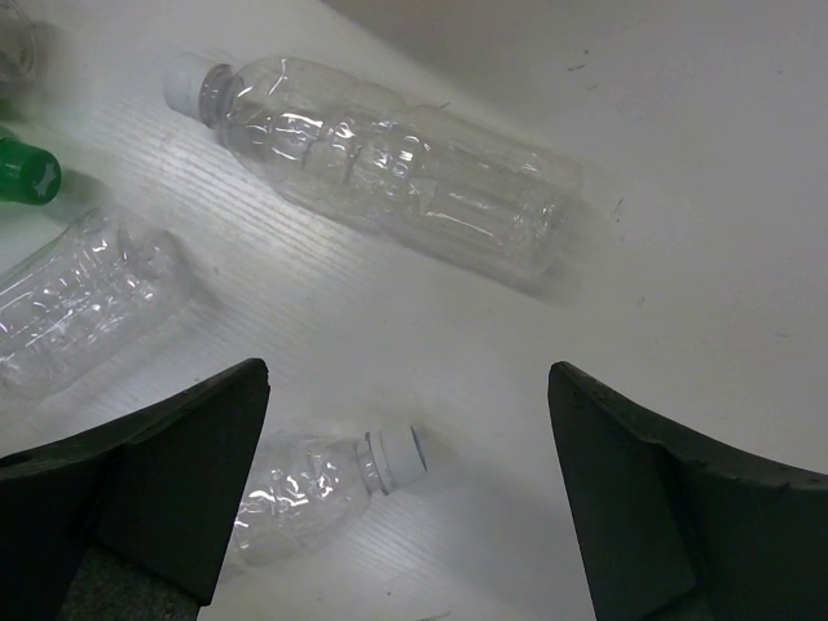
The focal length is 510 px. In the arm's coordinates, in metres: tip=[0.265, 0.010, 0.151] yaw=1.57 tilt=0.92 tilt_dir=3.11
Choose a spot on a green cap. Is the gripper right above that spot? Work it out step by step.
Green cap: at (26, 168)
Where the gripper would land: (408, 352)
Error right in the picture ≈ -0.193 m
Error up in the picture ≈ 0.094 m
Picture right, in the arm's axes = (cos(yaw), sin(yaw)) = (cos(1.57), sin(1.57)) = (0.001, 1.000)
Picture up, in the arm's axes = (-sin(yaw), cos(yaw)) = (-1.000, 0.001)
Move = error right × picture right + error up × picture up = -0.193 × (0.001, 1.000) + 0.094 × (-1.000, 0.001) = (-0.094, -0.193) m
Goal = tip + move = (0.265, 0.010) + (-0.094, -0.193) = (0.171, -0.183) m
Distance to move = √((-0.094)² + (-0.193)²) = 0.215 m
Lined up (within 0.02 m)? 0.215 ≥ 0.02, so no
